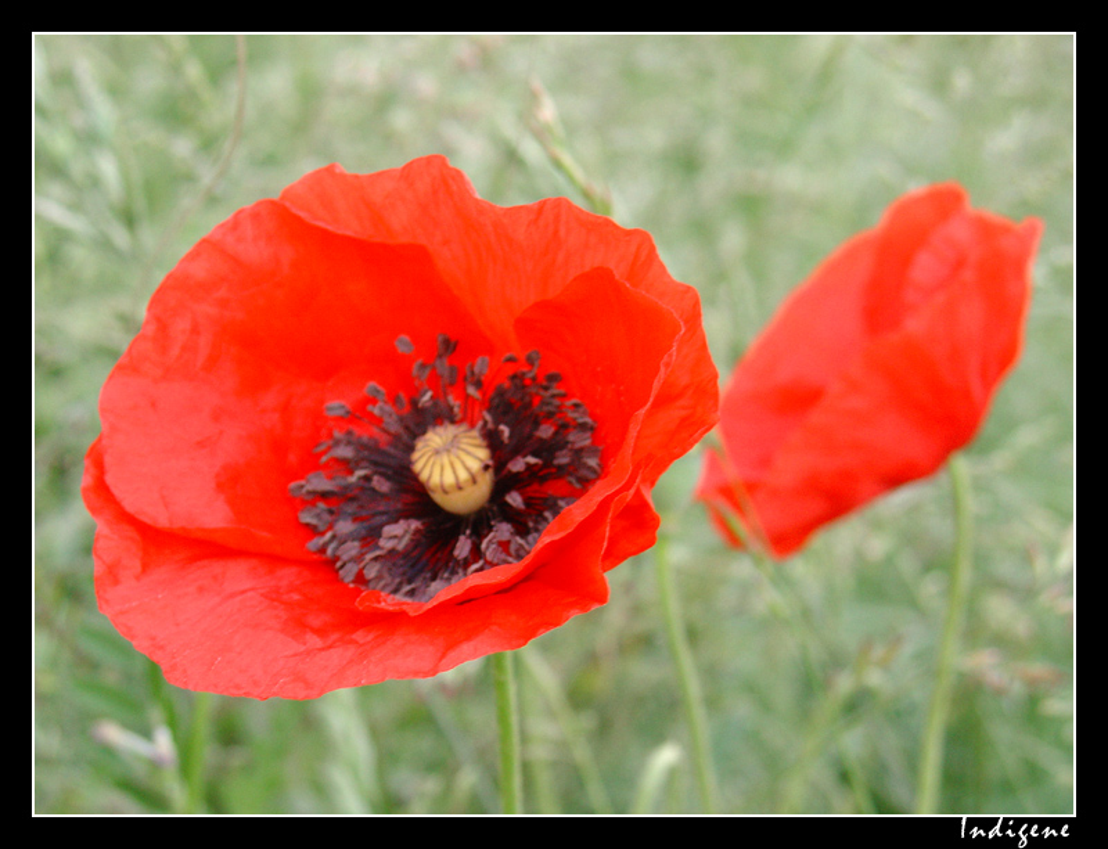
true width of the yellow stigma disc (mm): 8
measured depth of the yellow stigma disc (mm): 165
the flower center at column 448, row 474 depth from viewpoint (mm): 165
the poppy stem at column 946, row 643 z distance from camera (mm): 175
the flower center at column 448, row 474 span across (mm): 35
